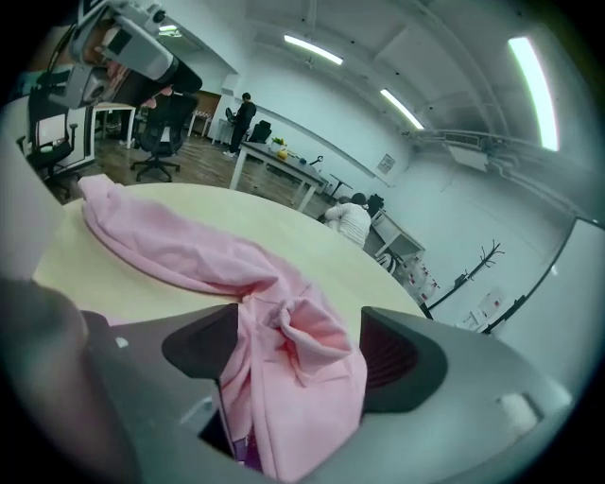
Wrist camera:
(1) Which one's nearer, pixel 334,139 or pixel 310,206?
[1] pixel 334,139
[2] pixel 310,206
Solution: 2
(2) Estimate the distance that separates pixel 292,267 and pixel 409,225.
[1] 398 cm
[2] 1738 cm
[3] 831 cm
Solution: 1
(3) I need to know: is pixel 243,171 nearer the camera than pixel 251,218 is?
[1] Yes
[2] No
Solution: 2
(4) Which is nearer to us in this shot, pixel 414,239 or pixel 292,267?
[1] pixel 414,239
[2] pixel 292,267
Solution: 2
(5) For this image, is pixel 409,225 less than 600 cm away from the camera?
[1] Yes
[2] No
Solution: 1
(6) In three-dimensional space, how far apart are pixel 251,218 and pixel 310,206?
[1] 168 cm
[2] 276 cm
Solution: 2
